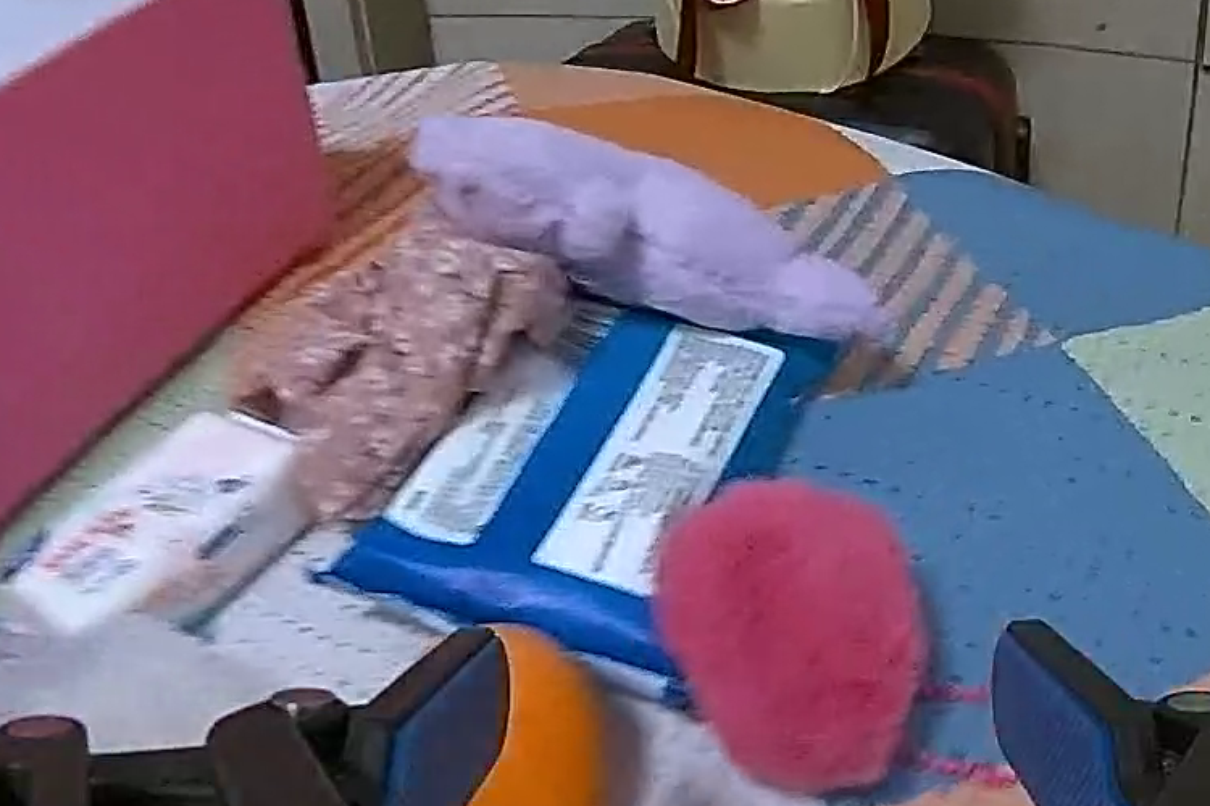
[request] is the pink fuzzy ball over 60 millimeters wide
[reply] Nope
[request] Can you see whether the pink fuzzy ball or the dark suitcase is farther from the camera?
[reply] dark suitcase
